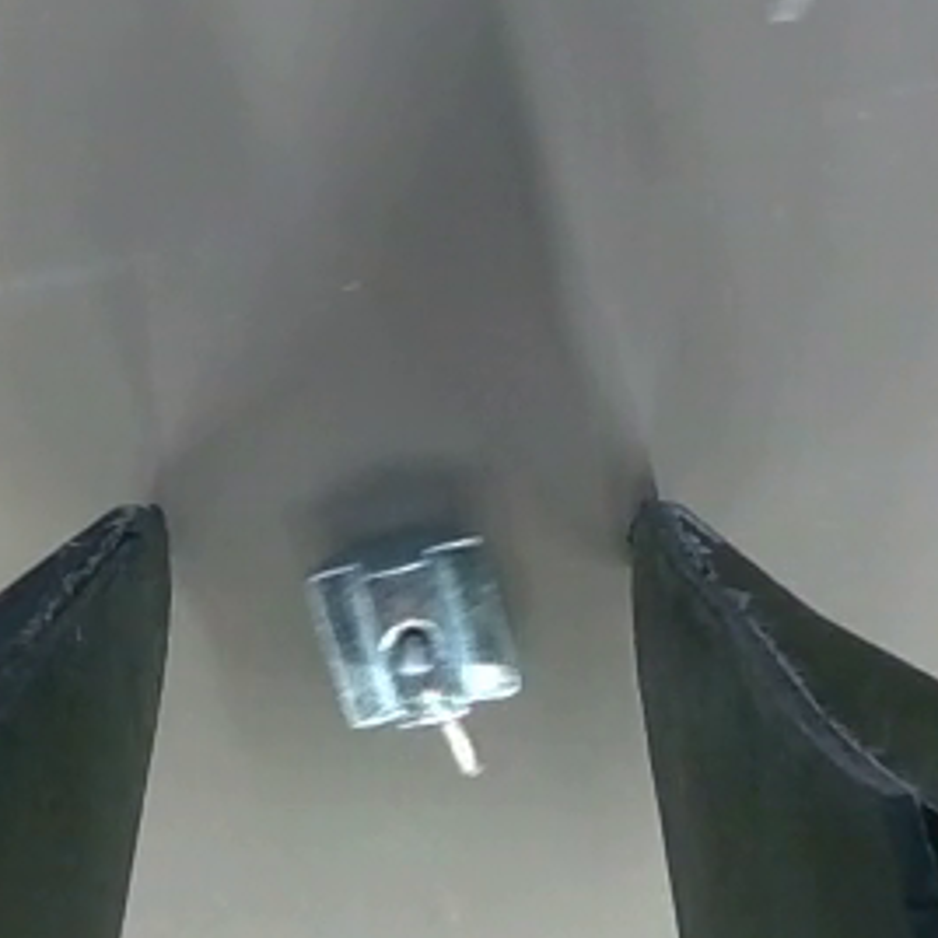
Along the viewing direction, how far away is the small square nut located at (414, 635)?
Around 15.4 cm.
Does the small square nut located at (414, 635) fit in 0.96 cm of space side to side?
Nope.
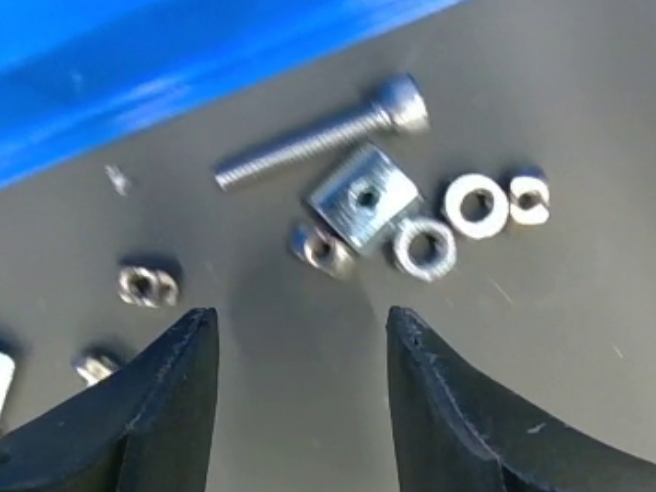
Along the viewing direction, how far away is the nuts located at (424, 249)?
Around 16.5 cm.
